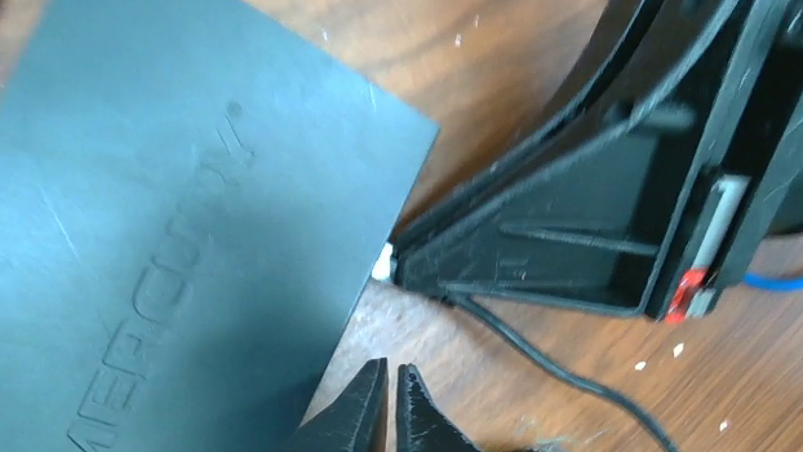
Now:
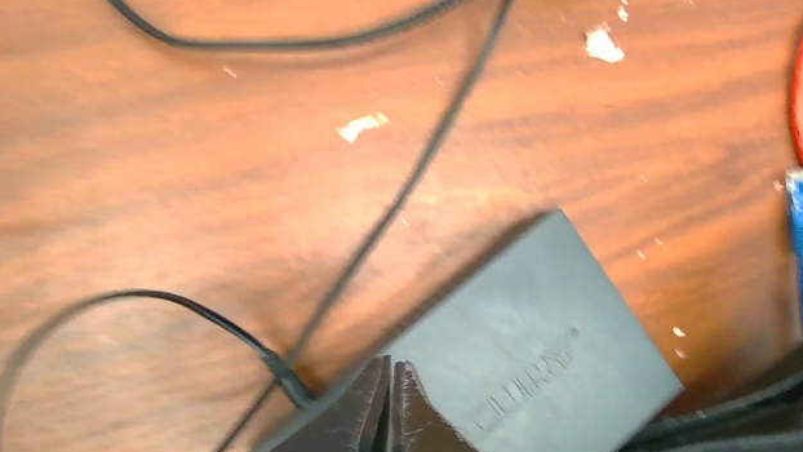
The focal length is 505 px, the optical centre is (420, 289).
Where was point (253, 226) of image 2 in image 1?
out of view
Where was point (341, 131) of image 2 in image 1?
out of view
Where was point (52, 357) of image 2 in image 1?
out of view
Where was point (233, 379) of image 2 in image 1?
out of view
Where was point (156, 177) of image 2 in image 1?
out of view
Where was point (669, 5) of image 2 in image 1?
out of view
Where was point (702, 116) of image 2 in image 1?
out of view
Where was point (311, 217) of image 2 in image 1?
out of view
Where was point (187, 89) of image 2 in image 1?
out of view
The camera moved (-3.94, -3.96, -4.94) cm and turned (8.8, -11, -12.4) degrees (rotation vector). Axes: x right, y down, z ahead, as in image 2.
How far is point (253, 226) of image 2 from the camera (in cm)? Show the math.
Match in image 1: out of view, so can't triangulate
Depth by eye ≈ 20.7 cm
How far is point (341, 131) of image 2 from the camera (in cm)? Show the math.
Match in image 1: out of view, so can't triangulate
Depth by eye ≈ 21.4 cm
